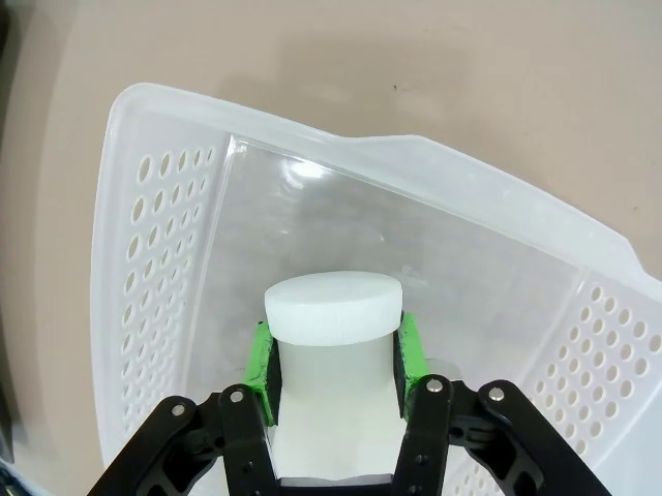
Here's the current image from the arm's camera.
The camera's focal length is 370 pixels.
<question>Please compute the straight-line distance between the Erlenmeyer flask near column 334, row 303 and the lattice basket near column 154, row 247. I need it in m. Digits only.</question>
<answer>0.063</answer>
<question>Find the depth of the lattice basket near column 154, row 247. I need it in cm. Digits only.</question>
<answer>11.7</answer>
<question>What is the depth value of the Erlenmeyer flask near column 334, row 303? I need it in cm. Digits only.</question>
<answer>12.1</answer>
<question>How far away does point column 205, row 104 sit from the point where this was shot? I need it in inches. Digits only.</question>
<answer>2.9</answer>
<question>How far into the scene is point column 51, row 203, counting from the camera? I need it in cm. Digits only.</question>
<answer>15.8</answer>
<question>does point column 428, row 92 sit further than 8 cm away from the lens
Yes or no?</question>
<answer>yes</answer>
